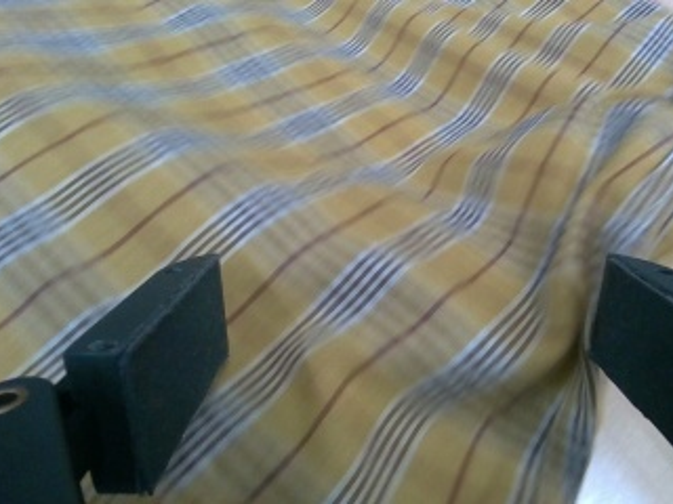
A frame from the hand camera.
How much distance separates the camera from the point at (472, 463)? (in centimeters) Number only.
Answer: 9.2
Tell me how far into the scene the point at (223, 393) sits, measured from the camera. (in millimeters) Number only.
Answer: 99
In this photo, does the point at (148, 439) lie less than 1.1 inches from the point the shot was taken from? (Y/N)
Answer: N
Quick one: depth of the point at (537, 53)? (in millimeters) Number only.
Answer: 198
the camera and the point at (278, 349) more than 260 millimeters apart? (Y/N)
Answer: N
